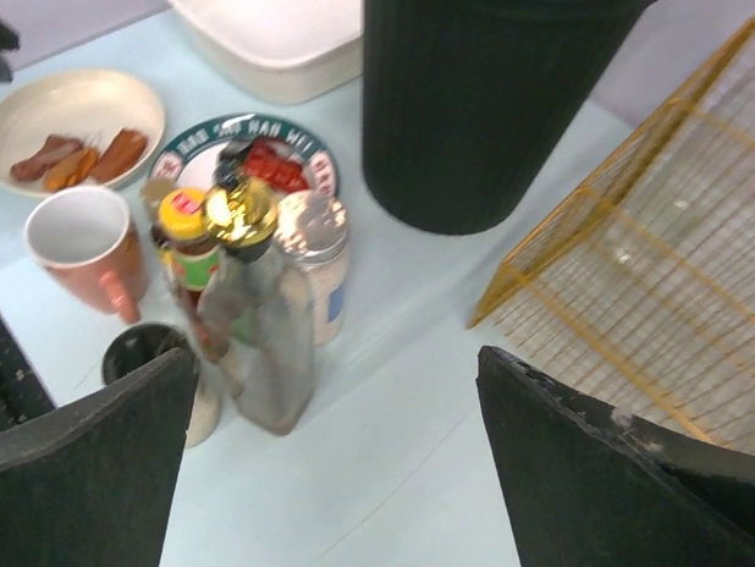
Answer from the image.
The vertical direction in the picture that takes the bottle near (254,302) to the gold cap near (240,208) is up.
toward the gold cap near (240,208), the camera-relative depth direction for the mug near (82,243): closer
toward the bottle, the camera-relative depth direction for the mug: closer
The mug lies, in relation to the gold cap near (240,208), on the left side of it in the image.
